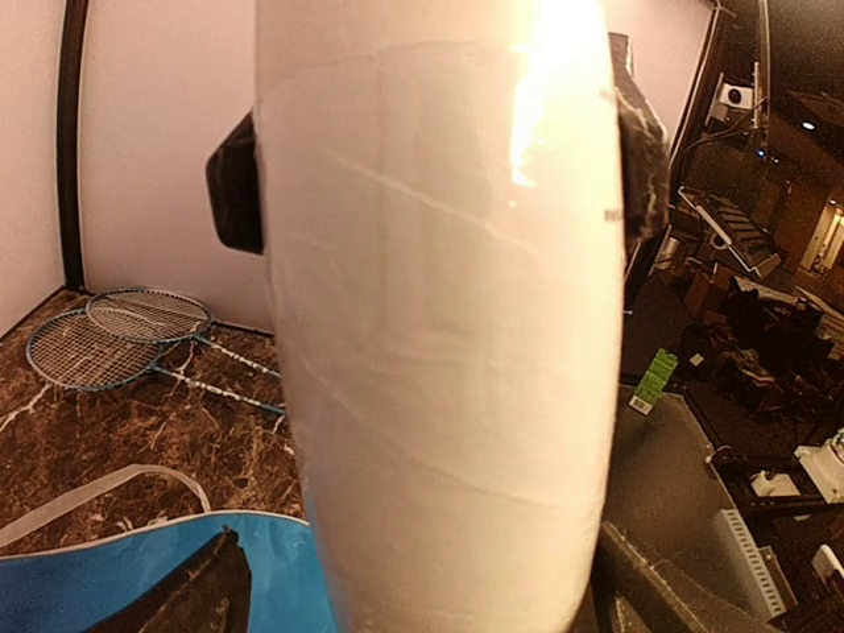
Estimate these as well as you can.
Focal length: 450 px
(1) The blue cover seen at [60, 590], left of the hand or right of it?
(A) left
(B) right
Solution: A
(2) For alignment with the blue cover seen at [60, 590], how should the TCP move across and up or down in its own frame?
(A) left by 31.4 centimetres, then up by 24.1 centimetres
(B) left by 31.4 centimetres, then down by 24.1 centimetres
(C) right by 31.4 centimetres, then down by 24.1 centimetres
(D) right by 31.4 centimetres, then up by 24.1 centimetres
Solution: B
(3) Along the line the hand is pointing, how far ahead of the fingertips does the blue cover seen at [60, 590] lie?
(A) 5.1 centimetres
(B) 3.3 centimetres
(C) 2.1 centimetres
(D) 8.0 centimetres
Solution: D
